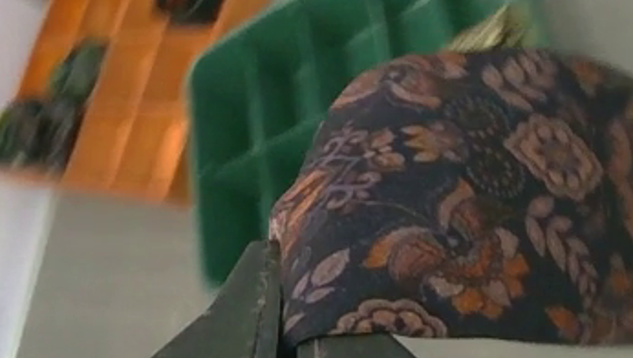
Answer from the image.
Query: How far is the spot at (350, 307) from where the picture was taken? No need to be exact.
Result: Somewhere near 0.10 m.
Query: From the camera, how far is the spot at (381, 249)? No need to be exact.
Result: The spot at (381, 249) sits about 0.11 m away.
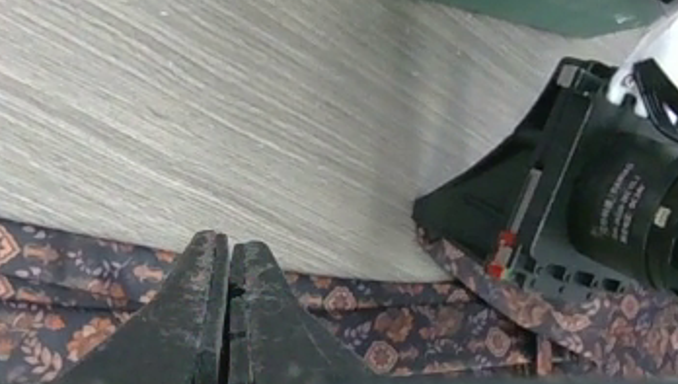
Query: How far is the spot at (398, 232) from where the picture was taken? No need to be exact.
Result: Somewhere near 0.44 m.
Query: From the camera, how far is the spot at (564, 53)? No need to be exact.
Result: The spot at (564, 53) sits about 0.57 m away.
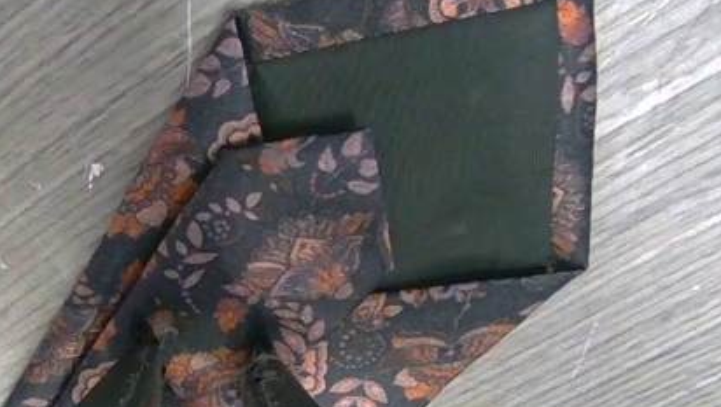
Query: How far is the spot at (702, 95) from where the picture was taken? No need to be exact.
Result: Somewhere near 0.14 m.
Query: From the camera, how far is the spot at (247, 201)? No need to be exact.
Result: The spot at (247, 201) sits about 0.13 m away.
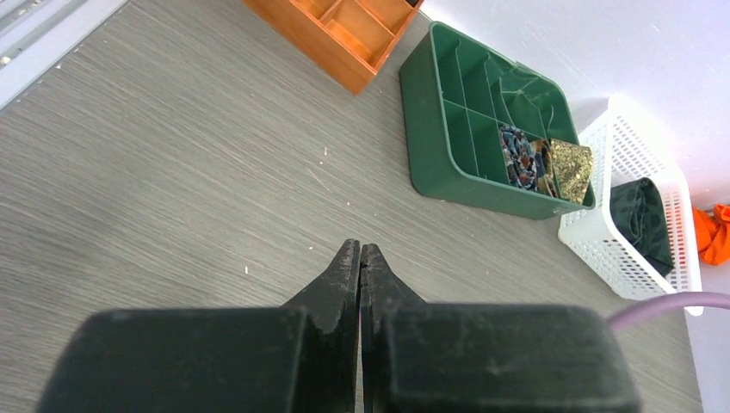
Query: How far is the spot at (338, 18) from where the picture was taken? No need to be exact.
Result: Somewhere near 0.50 m.
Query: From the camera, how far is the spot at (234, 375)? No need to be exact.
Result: The spot at (234, 375) sits about 0.03 m away.
